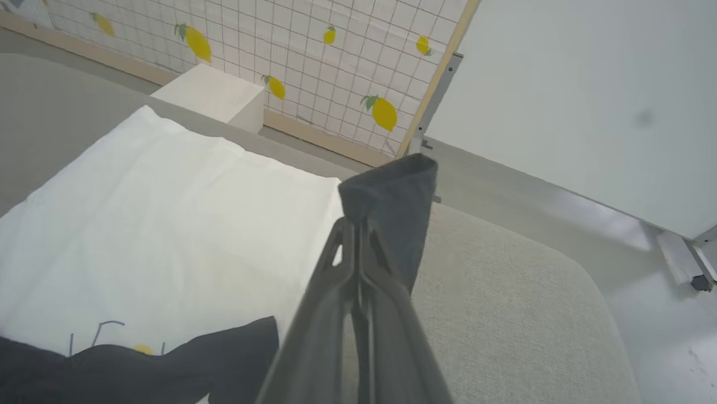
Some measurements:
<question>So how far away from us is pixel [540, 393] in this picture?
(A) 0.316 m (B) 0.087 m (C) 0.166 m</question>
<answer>A</answer>
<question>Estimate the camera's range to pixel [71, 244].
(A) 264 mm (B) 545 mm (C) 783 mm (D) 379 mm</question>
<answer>A</answer>
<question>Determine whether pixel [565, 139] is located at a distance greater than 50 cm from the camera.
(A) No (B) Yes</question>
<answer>B</answer>
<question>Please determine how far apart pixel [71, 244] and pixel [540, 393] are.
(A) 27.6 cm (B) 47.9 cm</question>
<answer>B</answer>
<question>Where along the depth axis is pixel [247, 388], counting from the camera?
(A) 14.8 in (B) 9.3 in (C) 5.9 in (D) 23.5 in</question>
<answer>B</answer>
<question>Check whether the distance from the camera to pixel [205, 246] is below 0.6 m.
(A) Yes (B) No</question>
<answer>A</answer>
